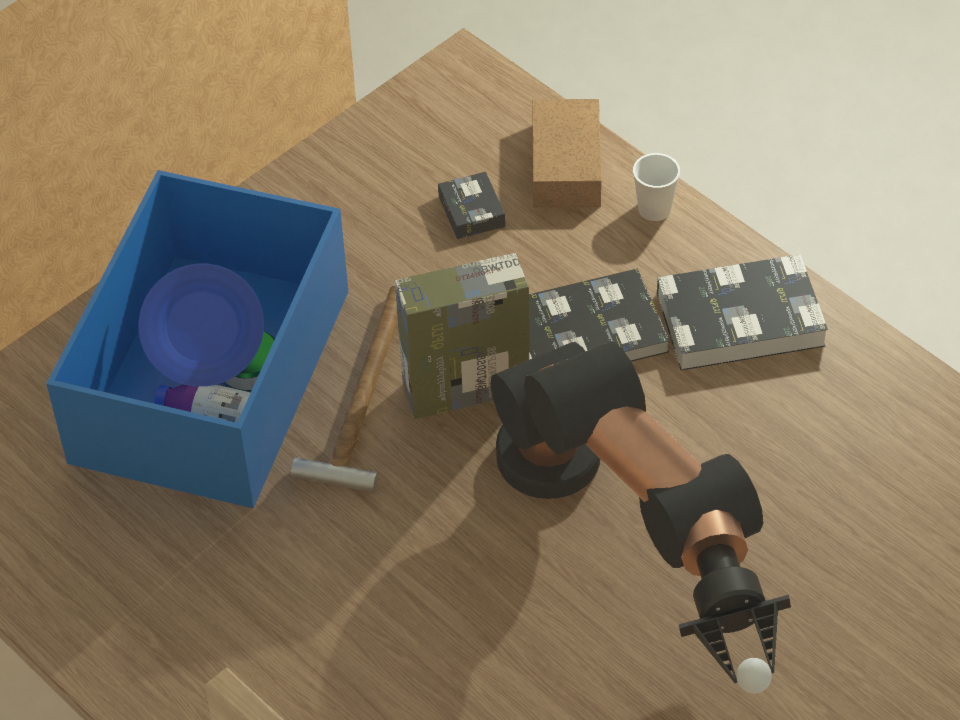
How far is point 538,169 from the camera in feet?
11.362

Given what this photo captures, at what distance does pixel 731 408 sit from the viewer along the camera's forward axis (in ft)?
10.695

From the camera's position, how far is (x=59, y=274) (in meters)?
3.827

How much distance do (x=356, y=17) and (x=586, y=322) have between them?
1.481 m

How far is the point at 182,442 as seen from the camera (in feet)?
10.190

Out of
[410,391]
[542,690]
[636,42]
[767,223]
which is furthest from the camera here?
[636,42]

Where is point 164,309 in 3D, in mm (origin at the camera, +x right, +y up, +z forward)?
(-415, 66, 3246)

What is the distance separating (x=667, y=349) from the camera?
3.323 meters

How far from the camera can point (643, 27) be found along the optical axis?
4.595 meters

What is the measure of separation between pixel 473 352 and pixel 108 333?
0.486 meters

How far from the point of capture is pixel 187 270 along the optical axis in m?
3.248

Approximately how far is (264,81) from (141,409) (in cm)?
99.4

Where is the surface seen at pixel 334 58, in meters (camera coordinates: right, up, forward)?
(-0.238, 0.492, 4.031)

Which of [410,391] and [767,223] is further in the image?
[767,223]

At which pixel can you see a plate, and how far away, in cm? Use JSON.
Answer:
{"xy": [201, 325], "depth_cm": 324.8}

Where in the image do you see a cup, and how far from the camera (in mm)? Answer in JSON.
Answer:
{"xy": [655, 185], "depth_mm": 3479}

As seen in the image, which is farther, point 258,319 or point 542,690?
point 258,319

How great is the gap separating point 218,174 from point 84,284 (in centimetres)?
28.6

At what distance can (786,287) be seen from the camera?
3.341 metres
